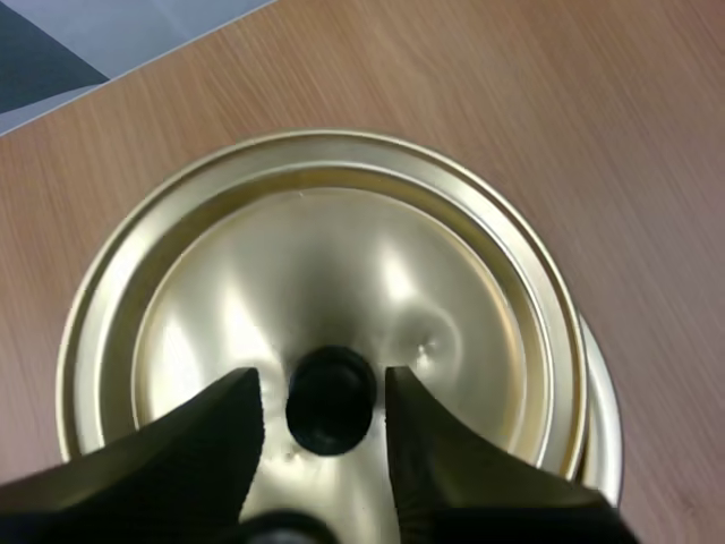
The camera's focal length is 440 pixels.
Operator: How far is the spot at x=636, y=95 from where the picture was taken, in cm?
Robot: 22.6
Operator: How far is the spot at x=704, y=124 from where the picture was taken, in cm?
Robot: 22.0
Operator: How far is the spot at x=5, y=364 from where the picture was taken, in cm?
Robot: 25.5
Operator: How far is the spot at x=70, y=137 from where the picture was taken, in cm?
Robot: 26.8
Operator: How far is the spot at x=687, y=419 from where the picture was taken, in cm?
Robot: 20.3
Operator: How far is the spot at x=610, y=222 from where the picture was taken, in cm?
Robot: 22.0
